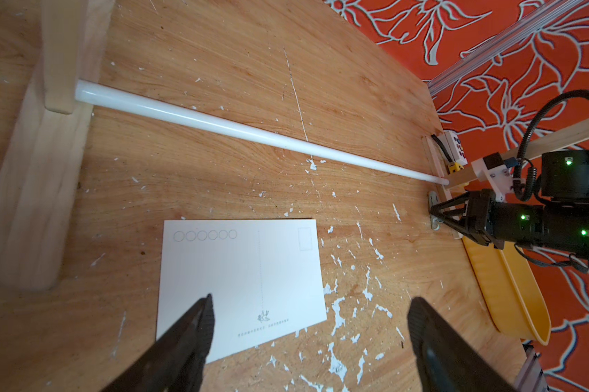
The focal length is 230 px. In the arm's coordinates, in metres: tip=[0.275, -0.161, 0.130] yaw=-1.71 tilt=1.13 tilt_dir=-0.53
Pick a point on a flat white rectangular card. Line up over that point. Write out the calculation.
Flat white rectangular card: at (240, 285)
Where the gripper would land: (215, 313)
Gap right in the picture ≈ 0.016 m
Gap up in the picture ≈ 0.019 m
Picture right, in the arm's axes = (cos(yaw), sin(yaw)) = (cos(-1.71), sin(-1.71)) = (-0.139, -0.990)
Picture up, in the arm's axes = (-sin(yaw), cos(yaw)) = (0.990, -0.139)
Move = gap right * picture right + gap up * picture up = 0.016 * (-0.139, -0.990) + 0.019 * (0.990, -0.139) = (0.017, -0.018) m
Goal = tip + move = (0.275, -0.161) + (0.017, -0.018) = (0.292, -0.179) m
Distance to move = sqrt(0.017^2 + (-0.018)^2) = 0.025 m
Lined up already (within 0.02 m)? 0.025 >= 0.02, so no
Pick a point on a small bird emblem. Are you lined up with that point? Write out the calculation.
Small bird emblem: at (263, 315)
Where the gripper would land: (215, 313)
Gap right in the picture ≈ 0.039 m
Gap up in the picture ≈ -0.001 m
Picture right, in the arm's axes = (cos(yaw), sin(yaw)) = (cos(-1.71), sin(-1.71)) = (-0.139, -0.990)
Picture up, in the arm's axes = (-sin(yaw), cos(yaw)) = (0.990, -0.139)
Move = gap right * picture right + gap up * picture up = 0.039 * (-0.139, -0.990) + (-0.001) * (0.990, -0.139) = (-0.006, -0.038) m
Goal = tip + move = (0.275, -0.161) + (-0.006, -0.038) = (0.269, -0.199) m
Distance to move = sqrt((-0.006)^2 + (-0.038)^2) = 0.038 m
Lined up (within 0.02 m)? 0.038 >= 0.02, so no
